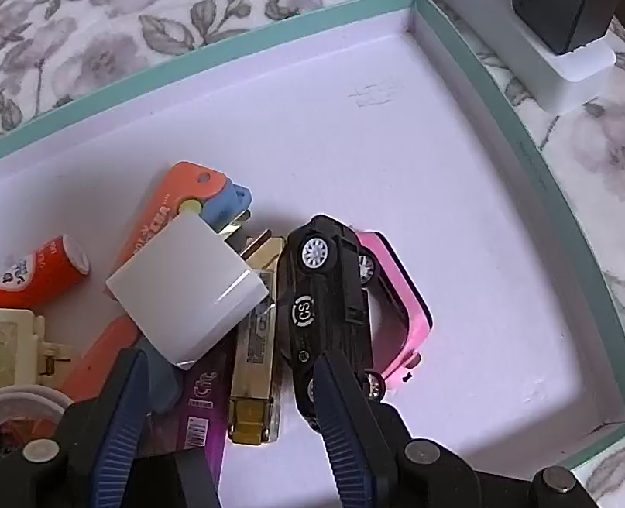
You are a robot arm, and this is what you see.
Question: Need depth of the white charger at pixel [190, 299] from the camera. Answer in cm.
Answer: Close to 15.3cm.

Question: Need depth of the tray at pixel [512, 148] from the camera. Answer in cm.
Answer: Close to 19.9cm.

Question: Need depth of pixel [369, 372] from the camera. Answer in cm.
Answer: Close to 15.5cm.

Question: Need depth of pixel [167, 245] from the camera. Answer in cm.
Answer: Close to 16.0cm.

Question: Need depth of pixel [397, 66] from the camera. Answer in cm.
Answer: Close to 23.8cm.

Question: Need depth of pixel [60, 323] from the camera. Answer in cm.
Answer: Close to 20.4cm.

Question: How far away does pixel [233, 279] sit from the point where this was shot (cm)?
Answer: Pixel [233, 279] sits about 15.4cm away.

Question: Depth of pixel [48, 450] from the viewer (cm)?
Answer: 7.2cm from the camera.

